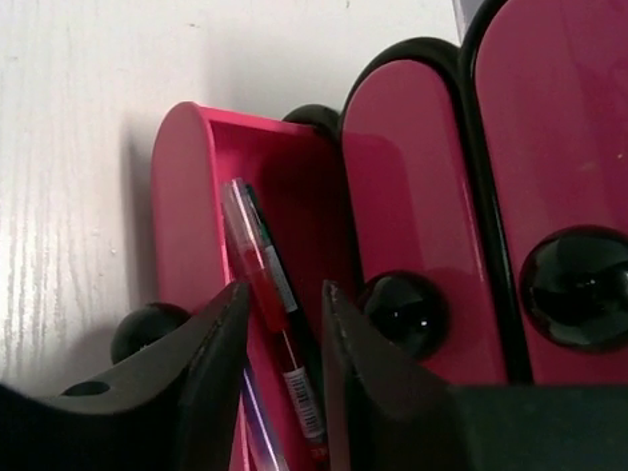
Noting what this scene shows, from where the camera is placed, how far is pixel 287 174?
0.236 metres

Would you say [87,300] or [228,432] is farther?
[87,300]

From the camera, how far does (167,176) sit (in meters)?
0.201

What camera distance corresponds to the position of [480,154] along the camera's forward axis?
160 mm

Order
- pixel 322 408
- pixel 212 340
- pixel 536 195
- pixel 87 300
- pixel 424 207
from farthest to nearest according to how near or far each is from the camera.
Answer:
pixel 322 408 > pixel 87 300 > pixel 424 207 > pixel 536 195 > pixel 212 340

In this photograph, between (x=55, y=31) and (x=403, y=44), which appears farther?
(x=55, y=31)

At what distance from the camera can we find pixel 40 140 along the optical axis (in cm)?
19.7

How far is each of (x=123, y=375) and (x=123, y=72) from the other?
0.181 m

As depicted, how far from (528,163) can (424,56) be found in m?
0.056

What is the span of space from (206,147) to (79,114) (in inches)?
2.62

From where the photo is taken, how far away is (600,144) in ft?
0.436

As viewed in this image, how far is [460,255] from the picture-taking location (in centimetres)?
16.2

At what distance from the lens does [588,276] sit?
4.56 inches

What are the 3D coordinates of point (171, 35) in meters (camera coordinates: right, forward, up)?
(-0.068, 0.248, 0.096)

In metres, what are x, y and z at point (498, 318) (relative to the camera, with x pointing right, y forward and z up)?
(0.054, 0.154, -0.024)

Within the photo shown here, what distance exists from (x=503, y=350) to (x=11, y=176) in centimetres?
17.8

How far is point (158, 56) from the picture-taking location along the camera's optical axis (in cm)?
24.0

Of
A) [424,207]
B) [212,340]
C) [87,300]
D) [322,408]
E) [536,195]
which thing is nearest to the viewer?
[212,340]

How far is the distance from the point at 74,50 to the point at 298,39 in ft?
0.435

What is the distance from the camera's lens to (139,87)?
230 mm

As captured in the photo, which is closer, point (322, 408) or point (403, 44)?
point (403, 44)

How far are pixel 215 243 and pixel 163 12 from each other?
0.136 meters

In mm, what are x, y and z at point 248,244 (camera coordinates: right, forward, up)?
(-26, 211, -4)
